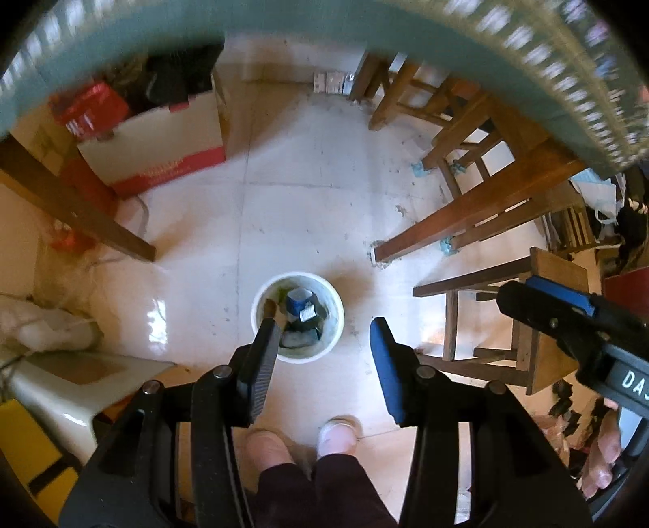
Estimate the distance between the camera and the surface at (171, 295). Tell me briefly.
Maybe 57.3 cm.

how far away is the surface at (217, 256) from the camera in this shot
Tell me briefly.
About 62.4 cm.

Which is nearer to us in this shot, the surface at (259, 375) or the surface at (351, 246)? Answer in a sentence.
The nearer one is the surface at (259, 375).

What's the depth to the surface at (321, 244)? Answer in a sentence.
I'd say 69.6 cm.

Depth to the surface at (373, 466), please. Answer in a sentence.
It's roughly 58.4 cm from the lens.

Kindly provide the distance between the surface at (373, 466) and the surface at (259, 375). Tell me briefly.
Around 81.1 cm, point to point.

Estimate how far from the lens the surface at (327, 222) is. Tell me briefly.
Depth: 71.3 cm.

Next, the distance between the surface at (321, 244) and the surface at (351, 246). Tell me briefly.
Straight line: 8.7 cm.

